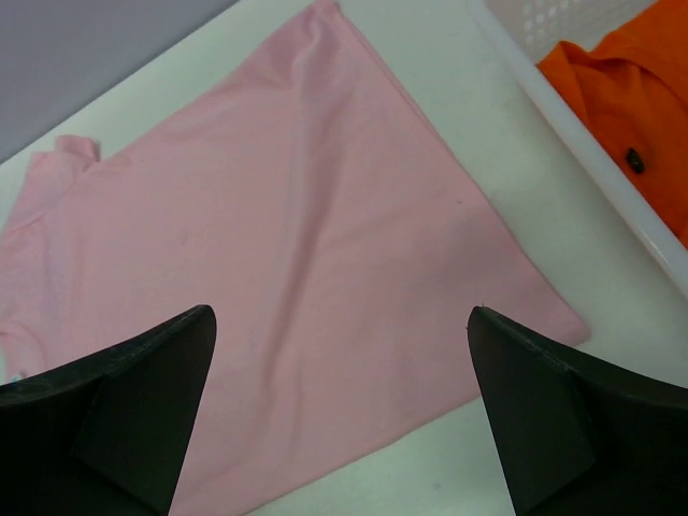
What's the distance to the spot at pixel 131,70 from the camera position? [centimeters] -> Around 59.0 cm.
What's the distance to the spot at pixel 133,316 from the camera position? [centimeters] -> Around 45.4 cm.
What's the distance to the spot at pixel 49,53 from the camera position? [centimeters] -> Around 52.8 cm.
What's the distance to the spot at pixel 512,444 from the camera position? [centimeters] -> Around 10.9 cm.
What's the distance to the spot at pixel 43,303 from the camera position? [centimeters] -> Around 51.2 cm.
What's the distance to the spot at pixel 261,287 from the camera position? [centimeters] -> Around 40.8 cm.
